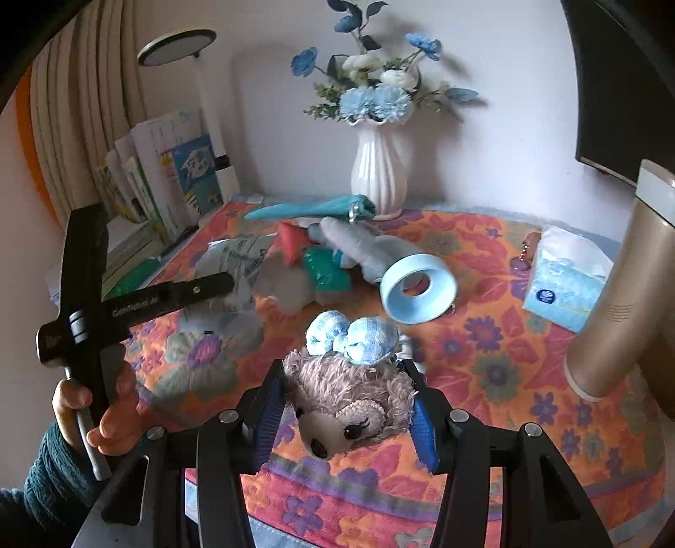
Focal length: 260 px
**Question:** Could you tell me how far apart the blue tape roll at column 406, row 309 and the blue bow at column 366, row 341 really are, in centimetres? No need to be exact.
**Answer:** approx 15 cm

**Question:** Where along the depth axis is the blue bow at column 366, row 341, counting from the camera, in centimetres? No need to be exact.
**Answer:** That's 10 cm.

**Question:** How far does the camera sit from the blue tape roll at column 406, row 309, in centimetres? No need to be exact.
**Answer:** The depth is 24 cm.

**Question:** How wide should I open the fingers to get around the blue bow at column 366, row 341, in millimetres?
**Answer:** The blue bow at column 366, row 341: about 15 mm.

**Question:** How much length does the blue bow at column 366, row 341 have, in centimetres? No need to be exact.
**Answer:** Approximately 4 cm.

